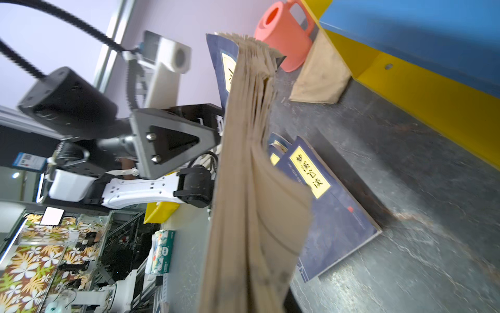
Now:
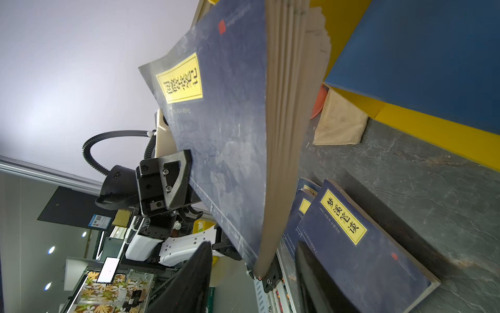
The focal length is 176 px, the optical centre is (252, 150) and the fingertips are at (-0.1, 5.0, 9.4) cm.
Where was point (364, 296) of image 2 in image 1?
[317, 241]
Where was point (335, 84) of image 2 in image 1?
[330, 25]
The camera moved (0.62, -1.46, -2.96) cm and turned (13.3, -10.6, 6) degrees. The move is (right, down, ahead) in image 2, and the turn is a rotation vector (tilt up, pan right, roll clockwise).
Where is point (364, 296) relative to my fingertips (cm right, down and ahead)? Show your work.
Match in image 1: (317, 241)
Lens distortion: small, but non-square pixels can throw off triangulation
Depth by eye: about 23.2 cm
Right of the camera: about 14.8 cm
Down from the camera: about 18.1 cm
From the fingertips = (right, down, depth) - fingertips = (14.8, 18.1, 23.2) - (-0.1, 5.0, 9.4) = (14.9, 13.1, 13.8) cm
Between the fingers? no
